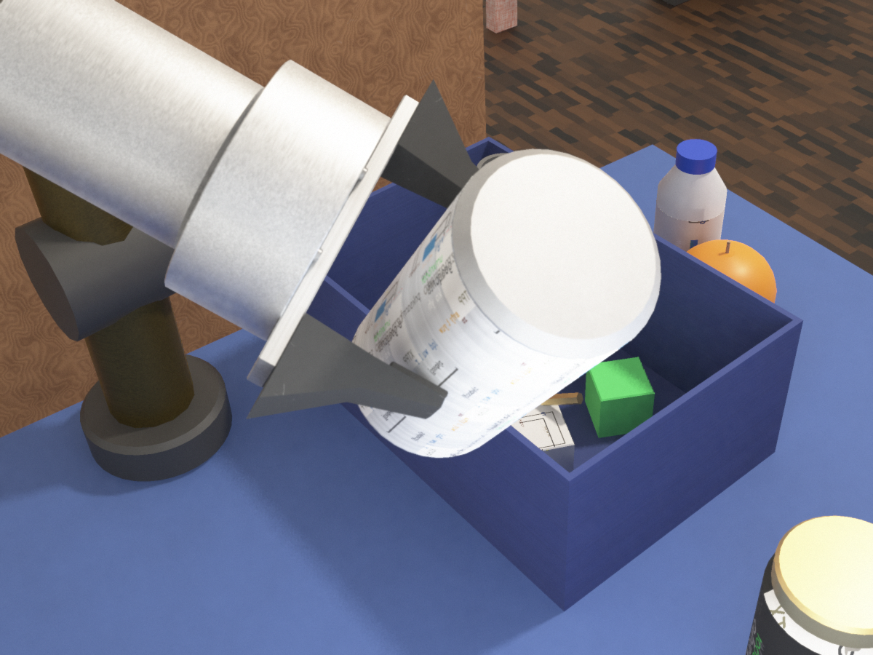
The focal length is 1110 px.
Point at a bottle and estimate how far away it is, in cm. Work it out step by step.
Location: (691, 197)
Opposite edges: (658, 191), (725, 199)
Span in pixels = √((725 - 658)² + (199 - 191)²) = 67 px
Actual span ≈ 5.2 cm
Distance = focal length · actual span / span in pixels = 1110 · 5.2 / 67 = 86.1 cm
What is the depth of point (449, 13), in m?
1.223
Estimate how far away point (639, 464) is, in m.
0.642
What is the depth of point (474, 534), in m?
0.725
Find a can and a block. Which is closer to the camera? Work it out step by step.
Can: at (513, 297), depth ≈ 30.4 cm
Block: at (618, 396), depth ≈ 75.7 cm
Comparison: 30.4 < 75.7
Closer: can
